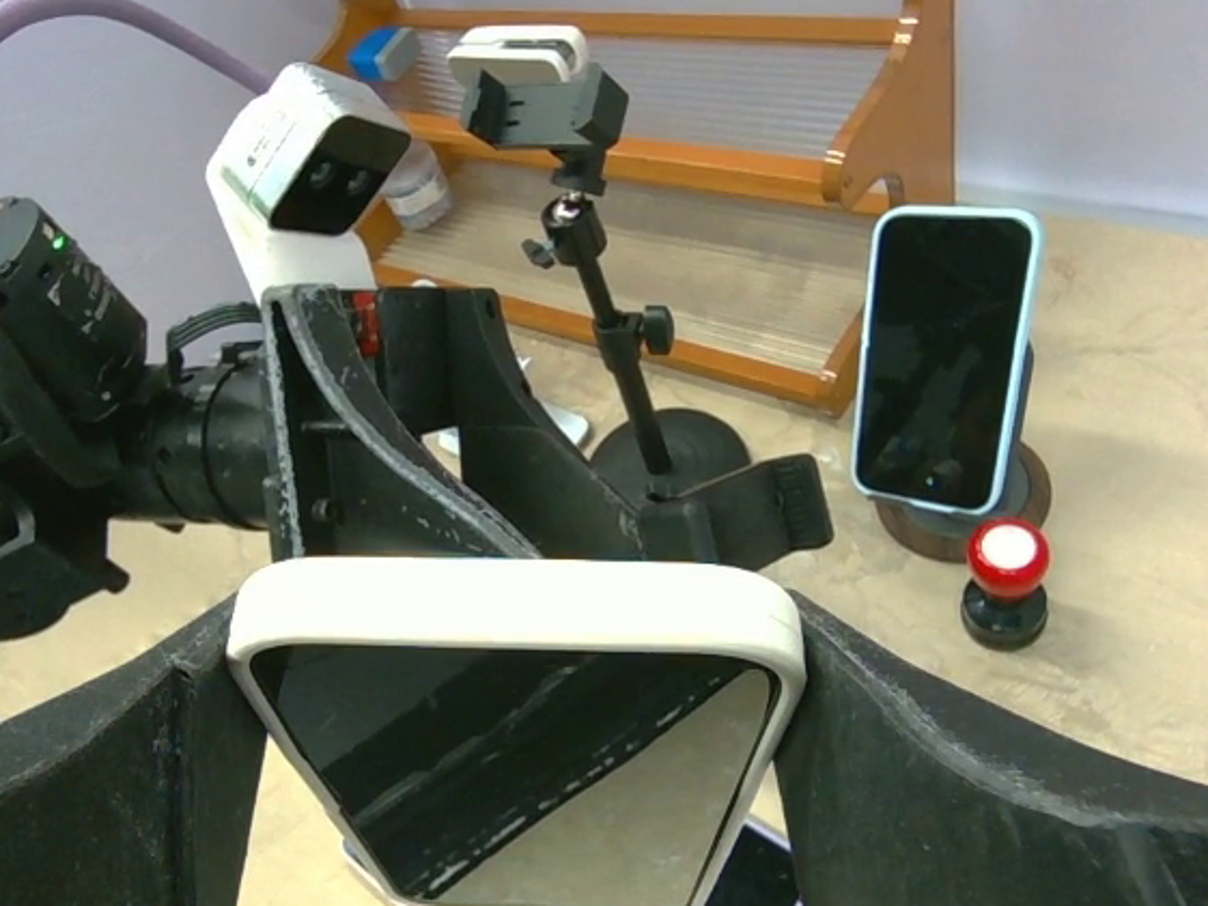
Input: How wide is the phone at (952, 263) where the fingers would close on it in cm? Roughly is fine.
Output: 8
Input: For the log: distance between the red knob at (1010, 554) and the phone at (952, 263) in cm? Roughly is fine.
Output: 14
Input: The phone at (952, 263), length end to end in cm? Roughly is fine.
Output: 15
